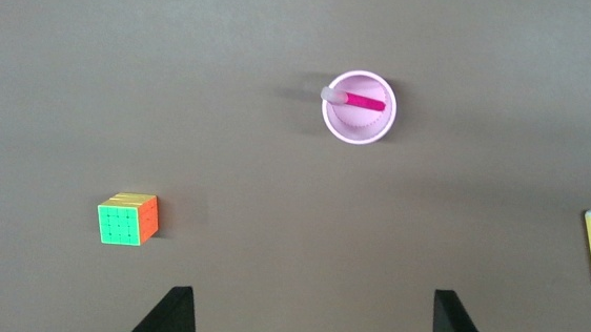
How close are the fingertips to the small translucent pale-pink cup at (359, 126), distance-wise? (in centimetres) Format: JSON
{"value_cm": 44.7}
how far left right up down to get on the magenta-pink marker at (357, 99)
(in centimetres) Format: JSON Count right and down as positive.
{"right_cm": 3.3, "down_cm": -10.9}
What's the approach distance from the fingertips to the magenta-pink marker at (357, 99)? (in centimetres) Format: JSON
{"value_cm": 37.7}
